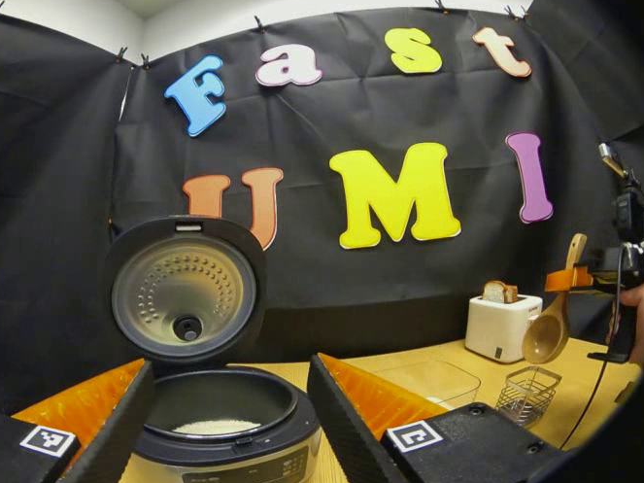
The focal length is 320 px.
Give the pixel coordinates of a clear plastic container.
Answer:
[431, 381]

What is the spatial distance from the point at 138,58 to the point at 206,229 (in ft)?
3.921

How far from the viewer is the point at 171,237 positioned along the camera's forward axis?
312mm

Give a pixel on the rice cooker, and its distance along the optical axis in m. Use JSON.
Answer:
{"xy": [222, 463], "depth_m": 0.179}

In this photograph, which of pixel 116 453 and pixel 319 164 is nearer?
pixel 116 453

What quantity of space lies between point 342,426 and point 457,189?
2.555 feet

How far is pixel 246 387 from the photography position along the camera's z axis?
0.365 m

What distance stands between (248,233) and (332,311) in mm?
478

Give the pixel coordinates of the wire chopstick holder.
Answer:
[526, 394]

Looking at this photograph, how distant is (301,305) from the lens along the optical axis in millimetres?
777

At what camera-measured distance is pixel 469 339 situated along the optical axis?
2.327 feet

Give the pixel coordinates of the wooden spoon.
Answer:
(548,335)

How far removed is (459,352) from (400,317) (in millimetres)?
203

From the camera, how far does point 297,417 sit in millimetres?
264

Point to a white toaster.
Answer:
(500, 325)

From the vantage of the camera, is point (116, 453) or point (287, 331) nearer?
point (116, 453)

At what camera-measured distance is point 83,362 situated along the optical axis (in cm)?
64.4

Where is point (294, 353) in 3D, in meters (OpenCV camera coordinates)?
(-0.058, 0.339, 0.781)

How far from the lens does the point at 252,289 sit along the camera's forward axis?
0.401 metres

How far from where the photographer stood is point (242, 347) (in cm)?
40.8

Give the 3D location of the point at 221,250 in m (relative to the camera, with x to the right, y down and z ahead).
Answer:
(-0.119, 0.012, 0.356)
